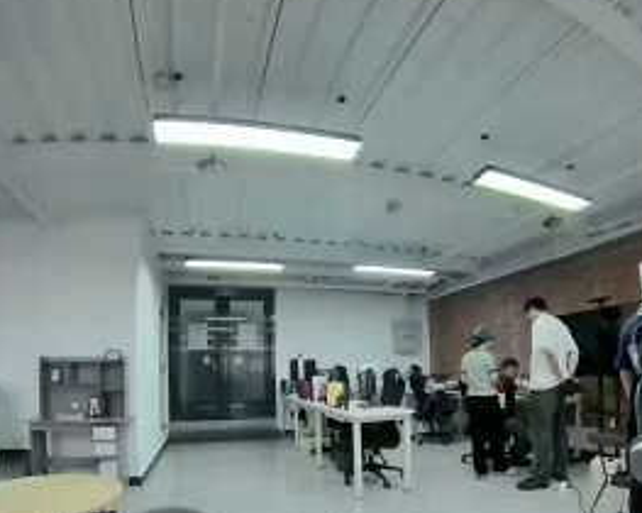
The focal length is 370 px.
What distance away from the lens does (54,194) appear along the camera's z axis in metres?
3.36

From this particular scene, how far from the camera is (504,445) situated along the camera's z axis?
124.81 inches

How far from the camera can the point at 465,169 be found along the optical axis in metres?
3.28

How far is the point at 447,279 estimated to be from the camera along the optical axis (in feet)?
18.95

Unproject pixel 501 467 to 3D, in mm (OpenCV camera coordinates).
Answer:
(1906, 2121, 3169)

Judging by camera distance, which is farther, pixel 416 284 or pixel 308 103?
pixel 416 284

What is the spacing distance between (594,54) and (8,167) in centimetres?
403.8

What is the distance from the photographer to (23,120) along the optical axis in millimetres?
2323

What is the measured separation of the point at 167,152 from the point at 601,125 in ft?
10.81

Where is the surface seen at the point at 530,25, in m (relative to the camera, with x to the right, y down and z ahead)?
(1.083, -1.292, 1.764)

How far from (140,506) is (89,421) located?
980mm

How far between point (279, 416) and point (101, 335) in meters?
2.91

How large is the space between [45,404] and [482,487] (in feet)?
14.33

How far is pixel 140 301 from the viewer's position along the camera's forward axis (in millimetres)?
3824

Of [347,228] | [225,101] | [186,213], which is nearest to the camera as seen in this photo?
[225,101]

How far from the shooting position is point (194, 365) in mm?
5139

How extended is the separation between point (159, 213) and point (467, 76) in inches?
131.09

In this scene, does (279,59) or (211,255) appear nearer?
(279,59)

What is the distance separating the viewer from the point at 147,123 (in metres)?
2.60

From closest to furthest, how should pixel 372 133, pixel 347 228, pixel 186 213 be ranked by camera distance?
1. pixel 372 133
2. pixel 186 213
3. pixel 347 228

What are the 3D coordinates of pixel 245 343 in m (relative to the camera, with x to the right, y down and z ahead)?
(-1.161, 1.289, 5.454)

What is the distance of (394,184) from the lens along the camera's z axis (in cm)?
331.4

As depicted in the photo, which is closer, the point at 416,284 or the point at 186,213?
the point at 186,213
